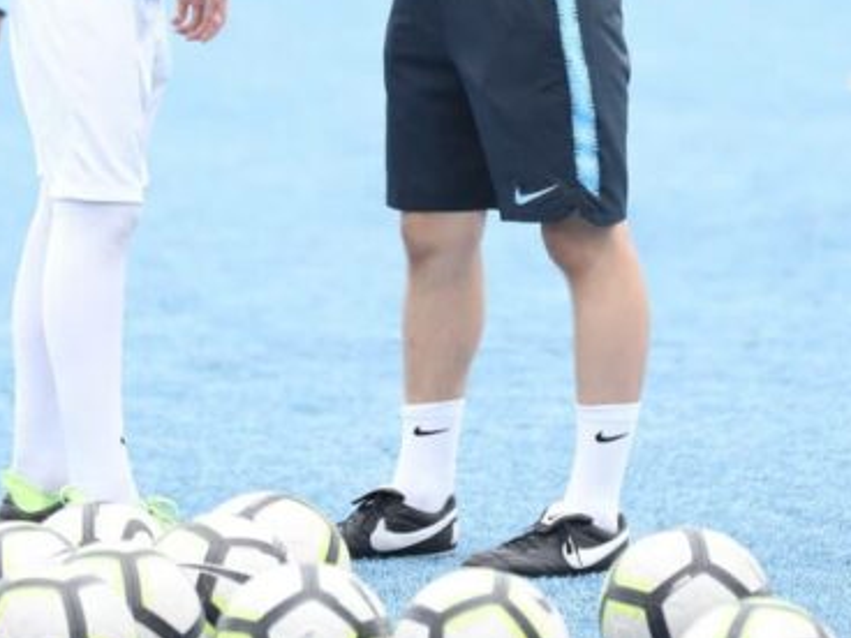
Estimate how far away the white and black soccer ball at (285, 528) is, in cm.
1089.1
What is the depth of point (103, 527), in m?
10.852
